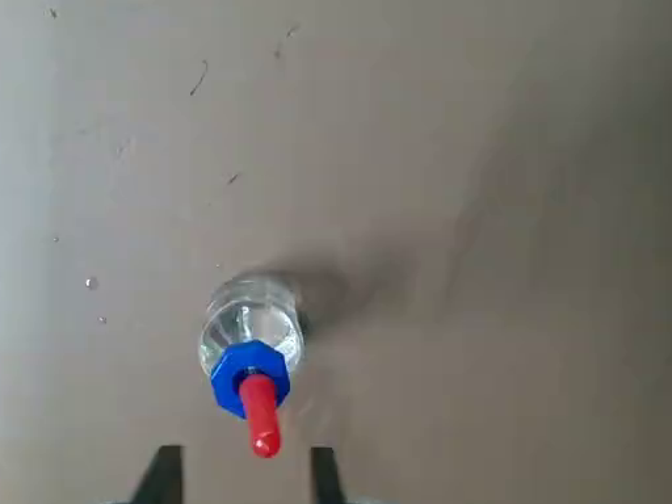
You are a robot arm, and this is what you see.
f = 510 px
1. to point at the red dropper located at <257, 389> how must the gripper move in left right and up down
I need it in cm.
The offset is 0.0 cm to the right and 0.5 cm up.
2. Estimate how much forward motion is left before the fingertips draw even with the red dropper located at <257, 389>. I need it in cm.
6.5 cm forward.
